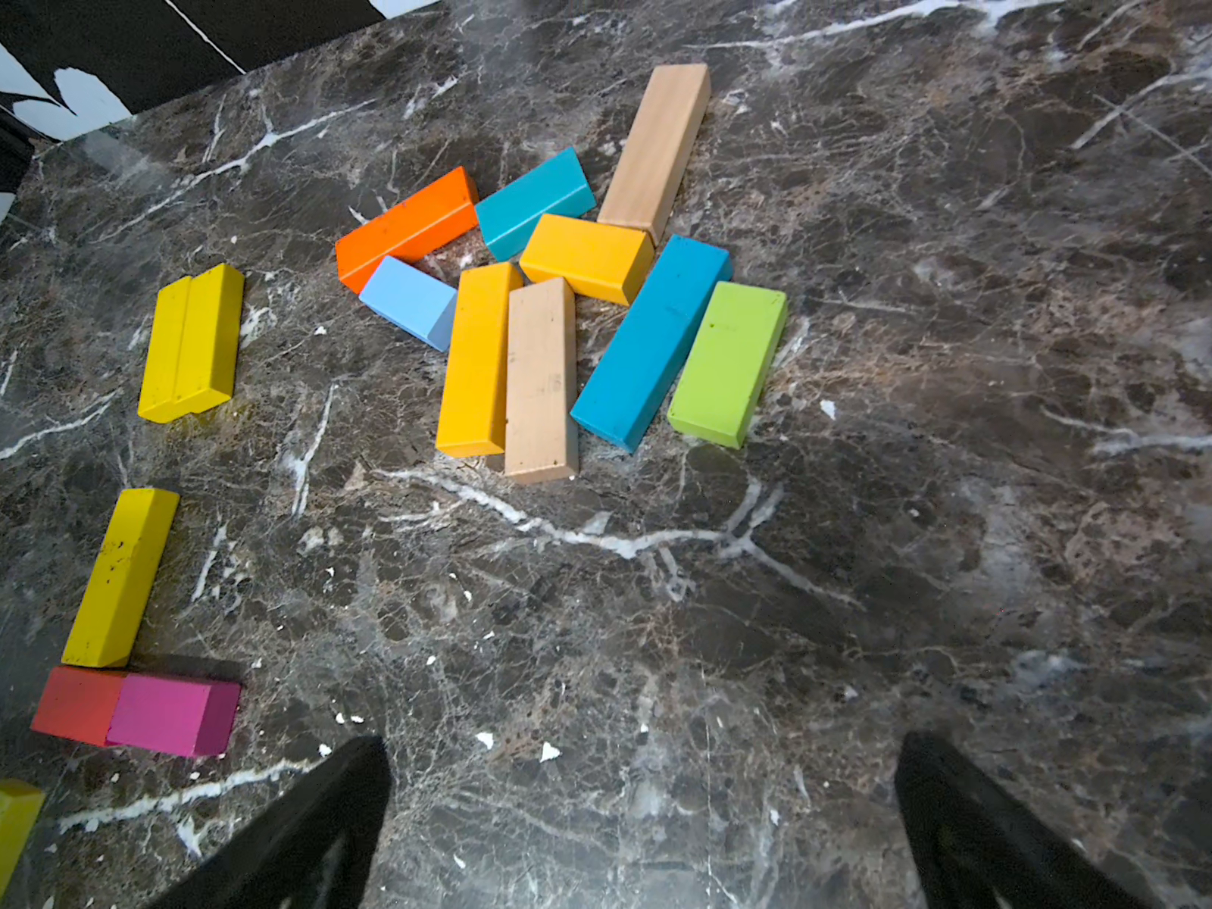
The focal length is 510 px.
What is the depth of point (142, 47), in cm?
45.8
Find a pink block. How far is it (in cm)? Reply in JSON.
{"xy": [175, 714], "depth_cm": 23.6}
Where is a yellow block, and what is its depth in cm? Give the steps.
Pixel: (114, 601)
Opposite edges: (93, 569), (150, 588)
Size in the image = √((150 - 93)² + (588 - 569)²) = 60 px
Actual size ≈ 3.2 cm
Distance from the camera = focal length × actual size / size in the image = 510 × 3.2 / 60 = 27.2 cm
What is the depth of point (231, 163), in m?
0.395
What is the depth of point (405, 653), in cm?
22.6
